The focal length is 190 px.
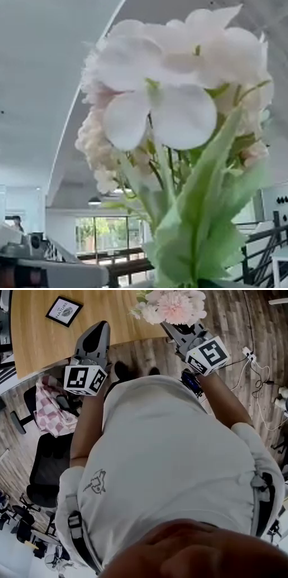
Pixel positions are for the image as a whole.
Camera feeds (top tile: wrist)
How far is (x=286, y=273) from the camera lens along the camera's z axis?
1858 mm

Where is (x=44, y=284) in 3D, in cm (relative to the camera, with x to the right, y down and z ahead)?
(-10.9, 13.4, 15.7)

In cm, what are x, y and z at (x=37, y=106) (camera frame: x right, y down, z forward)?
(-197.4, -73.4, 352.4)

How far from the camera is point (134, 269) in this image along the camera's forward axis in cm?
98.1

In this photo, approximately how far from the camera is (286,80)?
9.141ft

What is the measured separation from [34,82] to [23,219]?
3.69 metres

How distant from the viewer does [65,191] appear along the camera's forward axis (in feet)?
24.08

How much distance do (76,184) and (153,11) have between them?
757.9cm

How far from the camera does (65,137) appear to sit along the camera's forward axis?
194.1 cm

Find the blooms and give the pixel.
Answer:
[174, 106]

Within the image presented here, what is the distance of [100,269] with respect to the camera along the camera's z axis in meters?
0.17

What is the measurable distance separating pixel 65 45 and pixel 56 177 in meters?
2.09

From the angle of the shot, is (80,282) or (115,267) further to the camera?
(115,267)

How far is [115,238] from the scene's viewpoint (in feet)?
25.49

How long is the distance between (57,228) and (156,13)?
7918 mm

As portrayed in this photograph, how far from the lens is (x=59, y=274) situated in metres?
0.16
